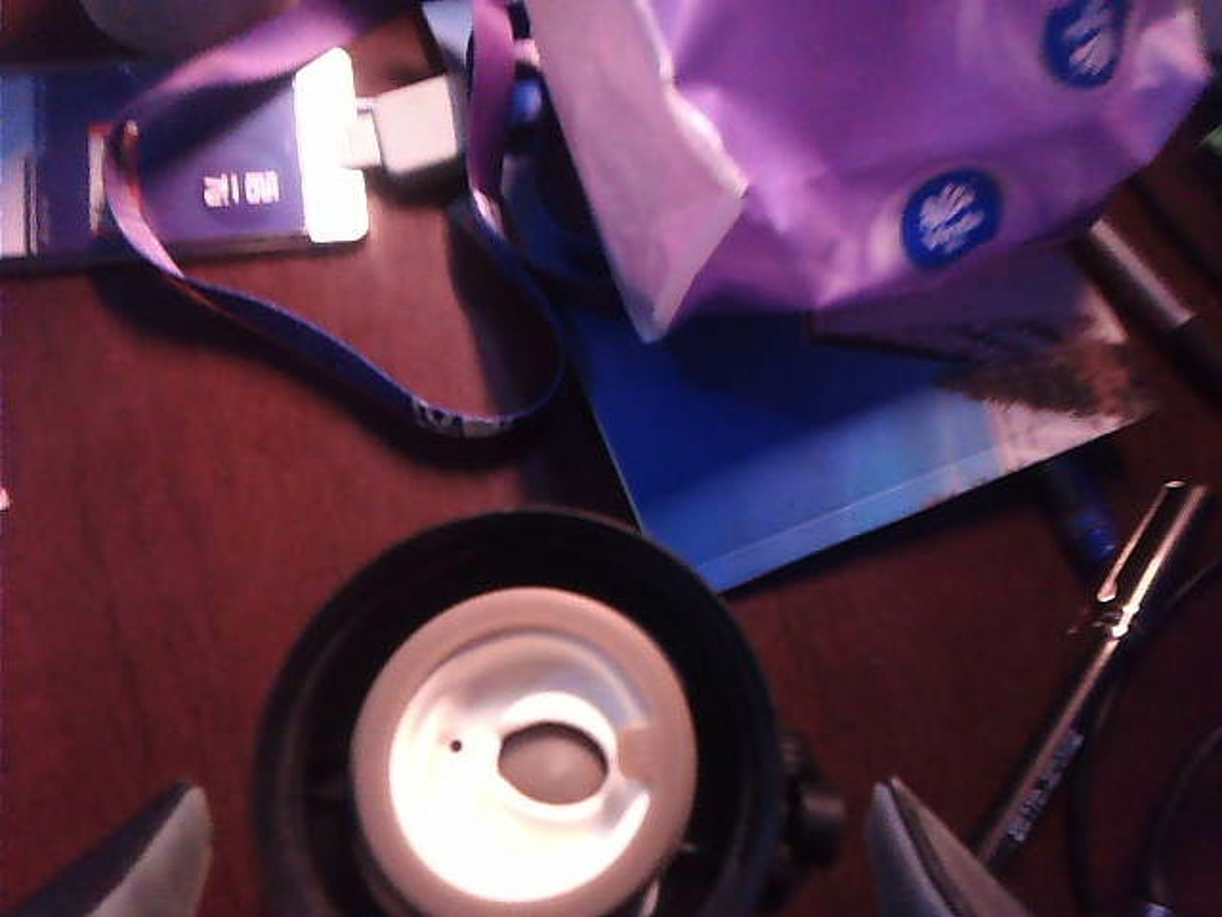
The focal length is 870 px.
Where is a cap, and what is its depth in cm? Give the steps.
Pixel: (526, 747)
Edge pixels: (352, 751), (694, 751)
Span in the image = 694 - 352 = 342 px
Physical span ~ 4.0 cm
Distance from the camera = focal length * physical span / span in the image = 870 * 4.0 / 342 = 10.2 cm
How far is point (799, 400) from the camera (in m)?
0.231
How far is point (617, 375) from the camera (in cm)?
23.1
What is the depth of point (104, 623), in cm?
20.4
